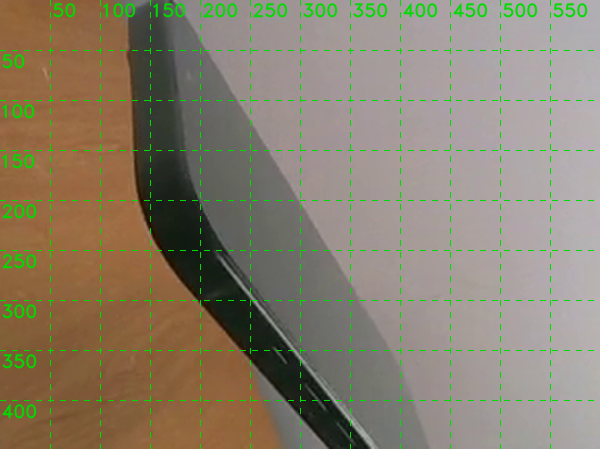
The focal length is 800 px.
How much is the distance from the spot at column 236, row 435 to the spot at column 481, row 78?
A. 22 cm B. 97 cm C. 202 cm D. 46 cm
D
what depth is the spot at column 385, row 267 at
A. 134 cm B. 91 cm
B
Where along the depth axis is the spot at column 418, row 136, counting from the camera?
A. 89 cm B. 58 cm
A
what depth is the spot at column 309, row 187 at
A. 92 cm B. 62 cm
A
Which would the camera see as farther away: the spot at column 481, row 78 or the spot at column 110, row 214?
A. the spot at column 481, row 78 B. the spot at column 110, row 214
A
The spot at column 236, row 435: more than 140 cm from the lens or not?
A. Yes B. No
B
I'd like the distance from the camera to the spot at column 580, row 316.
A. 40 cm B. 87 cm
B
